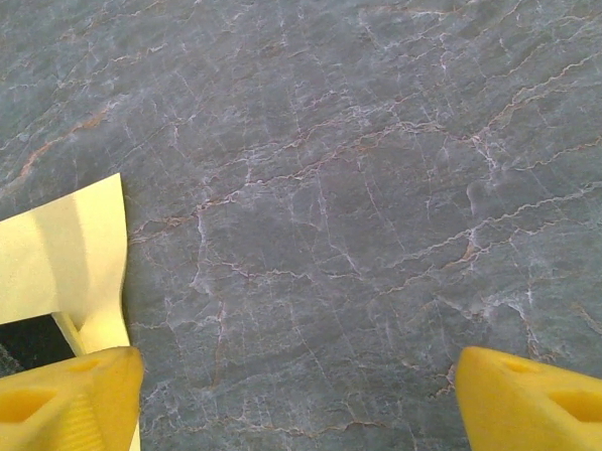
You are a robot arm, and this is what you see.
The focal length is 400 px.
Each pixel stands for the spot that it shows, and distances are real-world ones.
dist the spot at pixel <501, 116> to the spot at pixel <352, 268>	97 millimeters.
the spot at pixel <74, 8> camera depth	311 millimeters.
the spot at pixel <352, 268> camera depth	183 millimeters.
